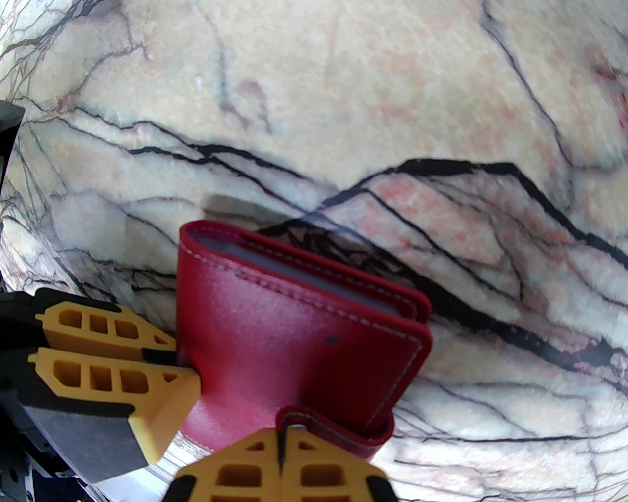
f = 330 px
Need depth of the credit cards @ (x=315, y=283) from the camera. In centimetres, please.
Around 8 cm.
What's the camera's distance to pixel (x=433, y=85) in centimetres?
I'd say 6 cm.
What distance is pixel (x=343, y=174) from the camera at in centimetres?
Approximately 8 cm.
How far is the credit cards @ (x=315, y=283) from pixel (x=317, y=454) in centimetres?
Close to 4 cm.
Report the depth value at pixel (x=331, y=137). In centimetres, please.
Pixel (x=331, y=137) sits about 8 cm away.
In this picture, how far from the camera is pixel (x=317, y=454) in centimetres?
Maybe 7 cm.
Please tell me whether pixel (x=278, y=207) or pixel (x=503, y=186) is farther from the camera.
Looks like pixel (x=278, y=207).
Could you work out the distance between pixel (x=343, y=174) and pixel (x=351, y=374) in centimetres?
Roughly 5 cm in a straight line.
